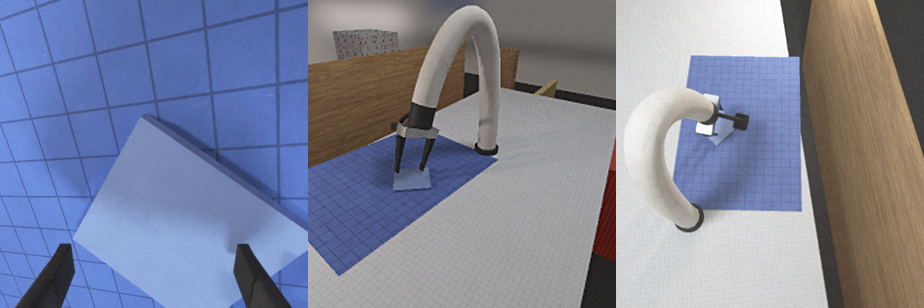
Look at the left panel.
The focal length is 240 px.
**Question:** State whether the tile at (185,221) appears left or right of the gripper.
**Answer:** Right, that's it.

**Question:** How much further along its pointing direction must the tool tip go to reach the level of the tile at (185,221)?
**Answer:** Something like 1.9 cm.

